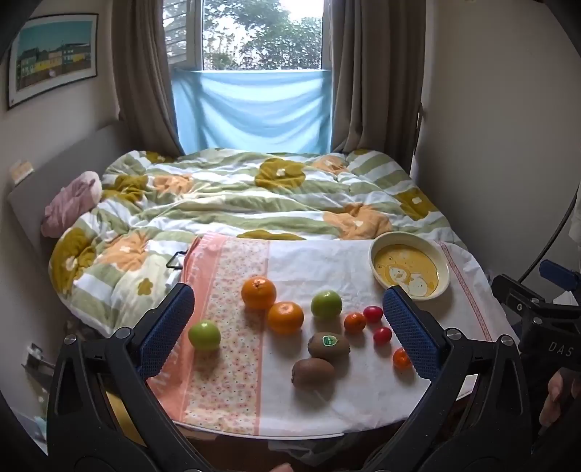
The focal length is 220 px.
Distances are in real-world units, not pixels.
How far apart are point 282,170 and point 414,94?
1.037 m

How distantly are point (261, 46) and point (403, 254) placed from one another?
151.2 cm

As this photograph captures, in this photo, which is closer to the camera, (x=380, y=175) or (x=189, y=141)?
(x=380, y=175)

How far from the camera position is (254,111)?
143.0 centimetres

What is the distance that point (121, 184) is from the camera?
94.4cm

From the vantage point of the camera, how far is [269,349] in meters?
0.314

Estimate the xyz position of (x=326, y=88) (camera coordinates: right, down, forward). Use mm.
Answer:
(255, -916, 1322)

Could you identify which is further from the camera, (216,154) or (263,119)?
(263,119)

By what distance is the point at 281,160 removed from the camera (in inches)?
45.49

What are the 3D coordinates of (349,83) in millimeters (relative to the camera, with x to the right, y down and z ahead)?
(352, -810, 1097)

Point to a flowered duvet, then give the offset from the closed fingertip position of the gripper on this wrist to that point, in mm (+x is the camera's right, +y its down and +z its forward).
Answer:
(254,196), offset (-152, -145, 832)

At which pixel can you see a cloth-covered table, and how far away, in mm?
[349,403], 236 mm

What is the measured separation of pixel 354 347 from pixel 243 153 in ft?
3.801

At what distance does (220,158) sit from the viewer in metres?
1.262

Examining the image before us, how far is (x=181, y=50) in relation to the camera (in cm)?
110.2

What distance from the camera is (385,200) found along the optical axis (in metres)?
0.934

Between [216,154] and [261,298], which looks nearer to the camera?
[261,298]

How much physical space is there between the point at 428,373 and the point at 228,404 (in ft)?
1.006

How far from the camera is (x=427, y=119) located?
114.2 centimetres
